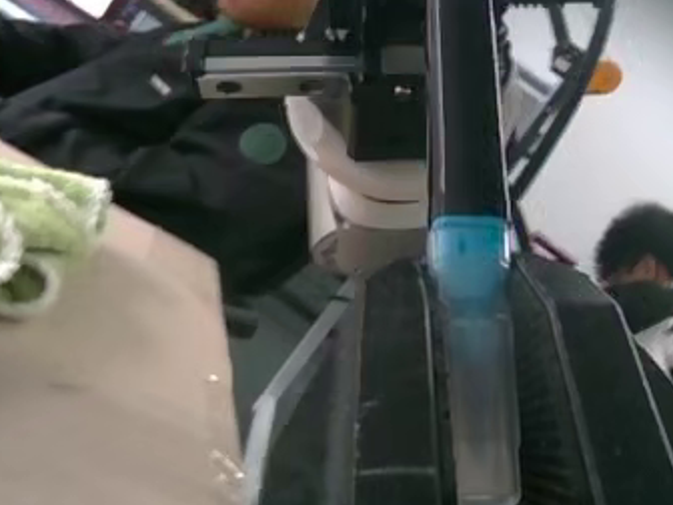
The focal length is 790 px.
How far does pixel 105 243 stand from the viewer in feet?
1.935

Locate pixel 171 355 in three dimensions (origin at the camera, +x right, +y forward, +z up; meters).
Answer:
(-0.103, 0.504, -0.065)

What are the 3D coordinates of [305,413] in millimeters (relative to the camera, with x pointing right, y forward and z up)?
(-3, 68, -14)

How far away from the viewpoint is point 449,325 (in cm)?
8.4

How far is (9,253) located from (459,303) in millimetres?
371

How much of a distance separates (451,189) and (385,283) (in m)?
0.018

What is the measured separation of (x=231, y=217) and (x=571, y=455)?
0.853 metres

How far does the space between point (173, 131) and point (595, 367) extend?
3.063 ft

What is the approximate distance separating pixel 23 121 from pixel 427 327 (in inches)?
36.62

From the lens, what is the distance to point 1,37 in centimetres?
100.4

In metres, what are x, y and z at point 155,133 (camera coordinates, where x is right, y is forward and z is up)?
(-0.216, 0.955, 0.143)

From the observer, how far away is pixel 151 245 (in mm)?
650

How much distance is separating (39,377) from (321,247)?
15.4 centimetres

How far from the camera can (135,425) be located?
0.413m

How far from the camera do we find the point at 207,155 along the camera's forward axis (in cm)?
92.8

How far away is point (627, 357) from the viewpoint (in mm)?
70

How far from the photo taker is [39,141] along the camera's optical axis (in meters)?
0.910

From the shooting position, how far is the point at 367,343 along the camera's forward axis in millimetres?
72
